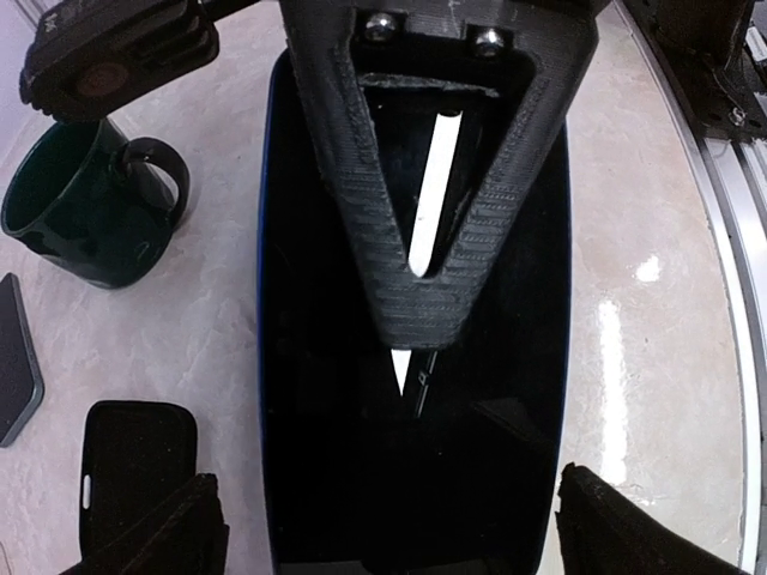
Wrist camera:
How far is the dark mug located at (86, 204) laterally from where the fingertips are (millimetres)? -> 151 millimetres to the left.
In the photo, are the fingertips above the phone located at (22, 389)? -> No.
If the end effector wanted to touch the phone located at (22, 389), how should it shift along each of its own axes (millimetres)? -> 254 millimetres to the left / 70 millimetres down / 99 millimetres forward.
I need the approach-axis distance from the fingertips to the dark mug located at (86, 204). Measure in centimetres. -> ~11.3 centimetres.
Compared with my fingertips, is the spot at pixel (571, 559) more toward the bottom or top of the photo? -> Bottom.
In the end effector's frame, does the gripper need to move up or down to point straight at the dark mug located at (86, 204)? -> Up.
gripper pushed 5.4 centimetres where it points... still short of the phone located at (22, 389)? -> Yes.
